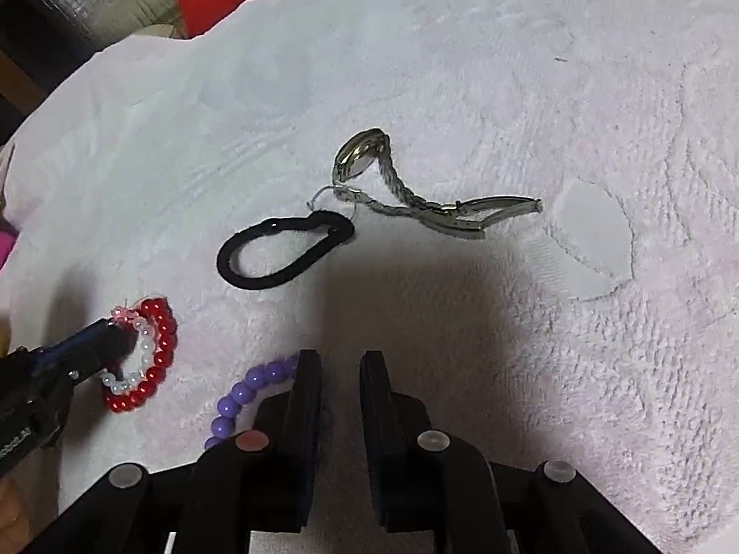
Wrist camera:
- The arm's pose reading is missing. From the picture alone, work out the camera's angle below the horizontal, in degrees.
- 54°.
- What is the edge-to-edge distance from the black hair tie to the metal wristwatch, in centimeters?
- 1.0cm.
